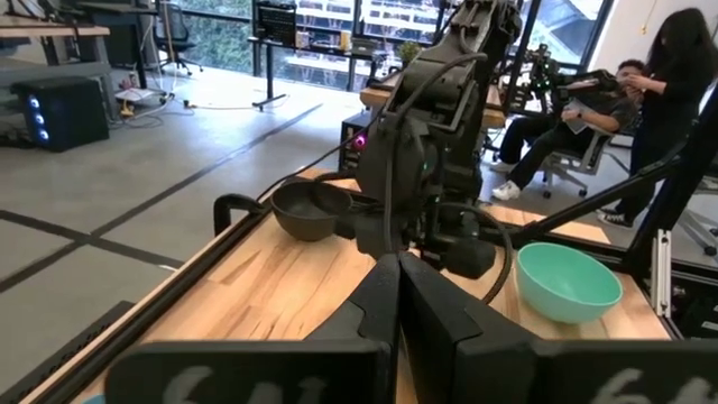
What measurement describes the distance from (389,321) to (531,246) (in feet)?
1.999

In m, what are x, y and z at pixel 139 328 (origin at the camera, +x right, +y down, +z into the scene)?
(-0.282, 0.155, 0.455)

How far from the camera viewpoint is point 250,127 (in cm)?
386.6

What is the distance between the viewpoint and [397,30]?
14.093 feet

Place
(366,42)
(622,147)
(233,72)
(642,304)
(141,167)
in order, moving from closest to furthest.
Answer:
(642,304)
(141,167)
(366,42)
(622,147)
(233,72)

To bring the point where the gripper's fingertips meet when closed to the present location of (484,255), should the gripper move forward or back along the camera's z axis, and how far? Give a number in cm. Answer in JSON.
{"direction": "forward", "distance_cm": 25.2}

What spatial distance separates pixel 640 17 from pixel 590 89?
3.489 meters

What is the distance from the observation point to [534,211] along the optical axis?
2.910 meters

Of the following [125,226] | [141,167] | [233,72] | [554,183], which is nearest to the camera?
[125,226]

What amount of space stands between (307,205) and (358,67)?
181.04 inches

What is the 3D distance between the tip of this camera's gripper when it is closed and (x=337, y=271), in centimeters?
51.6

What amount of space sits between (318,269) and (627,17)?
5257 millimetres

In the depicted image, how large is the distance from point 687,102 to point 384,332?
9.797 ft

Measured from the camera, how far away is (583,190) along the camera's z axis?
3.265 meters

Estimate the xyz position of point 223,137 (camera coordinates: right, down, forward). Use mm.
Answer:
(-1359, -666, 3554)

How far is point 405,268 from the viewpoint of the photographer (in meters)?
0.093

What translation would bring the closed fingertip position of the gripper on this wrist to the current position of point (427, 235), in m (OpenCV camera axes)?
(0.060, 0.013, 0.279)

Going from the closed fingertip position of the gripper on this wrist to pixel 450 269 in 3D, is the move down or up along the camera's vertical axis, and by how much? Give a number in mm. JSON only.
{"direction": "down", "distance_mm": 47}

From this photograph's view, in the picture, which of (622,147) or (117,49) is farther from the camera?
(622,147)

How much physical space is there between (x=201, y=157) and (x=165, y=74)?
294.6cm

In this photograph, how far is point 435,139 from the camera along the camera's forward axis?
34.9 centimetres

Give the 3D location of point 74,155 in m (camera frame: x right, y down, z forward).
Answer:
(-2.288, -0.397, 2.856)

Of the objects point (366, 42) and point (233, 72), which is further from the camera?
point (233, 72)

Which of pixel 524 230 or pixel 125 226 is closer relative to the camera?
pixel 524 230

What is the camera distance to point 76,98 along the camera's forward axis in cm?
288.0

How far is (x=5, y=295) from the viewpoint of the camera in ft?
5.144

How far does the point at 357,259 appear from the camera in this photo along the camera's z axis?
2.130 feet
